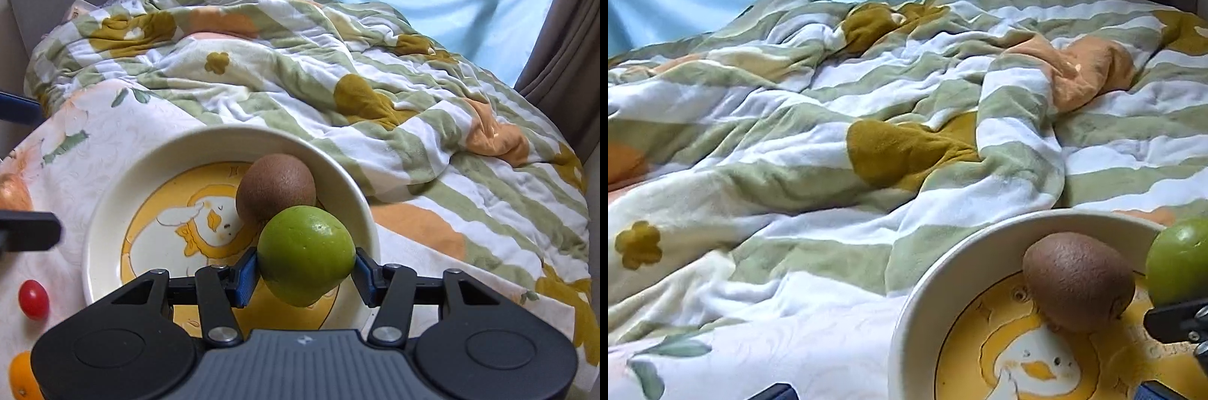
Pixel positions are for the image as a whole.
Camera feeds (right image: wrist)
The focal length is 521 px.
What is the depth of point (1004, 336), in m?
0.27
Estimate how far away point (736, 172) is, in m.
0.61
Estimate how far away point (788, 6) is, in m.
0.97
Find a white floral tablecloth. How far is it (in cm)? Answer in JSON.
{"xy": [824, 375], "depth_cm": 26.8}
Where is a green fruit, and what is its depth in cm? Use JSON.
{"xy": [1196, 261], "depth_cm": 22.1}
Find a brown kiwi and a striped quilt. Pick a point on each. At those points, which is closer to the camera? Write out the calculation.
Brown kiwi: at (1077, 281), depth ≈ 25.1 cm
Striped quilt: at (755, 146), depth ≈ 66.1 cm
Compare the depths: 25.1 < 66.1
Closer: brown kiwi
